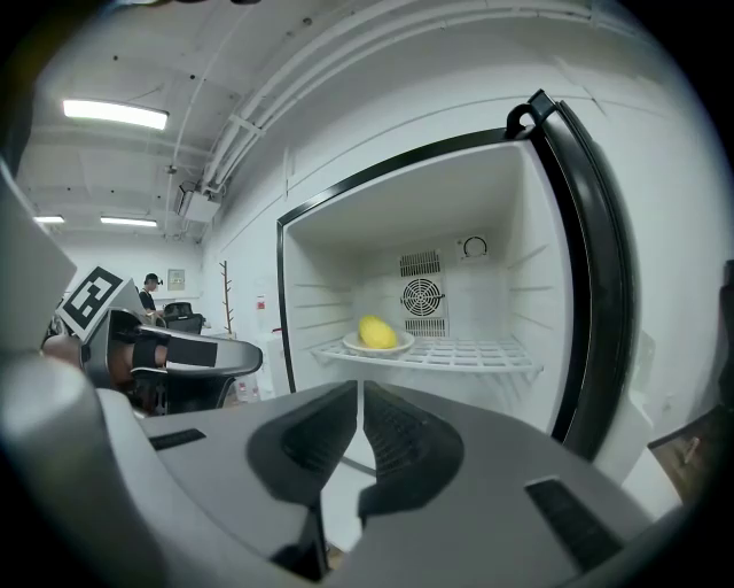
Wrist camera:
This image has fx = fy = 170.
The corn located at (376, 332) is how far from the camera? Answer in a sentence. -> In camera coordinates, the corn located at (376, 332) has a depth of 26.1 centimeters.
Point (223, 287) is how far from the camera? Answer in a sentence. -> In camera coordinates, point (223, 287) has a depth of 231.0 centimeters.
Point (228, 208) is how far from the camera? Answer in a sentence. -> In camera coordinates, point (228, 208) has a depth of 234.7 centimeters.
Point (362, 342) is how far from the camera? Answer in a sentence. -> In camera coordinates, point (362, 342) has a depth of 28.2 centimeters.
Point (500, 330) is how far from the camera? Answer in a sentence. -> In camera coordinates, point (500, 330) has a depth of 28.2 centimeters.
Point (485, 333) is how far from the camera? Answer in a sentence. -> In camera coordinates, point (485, 333) has a depth of 29.9 centimeters.
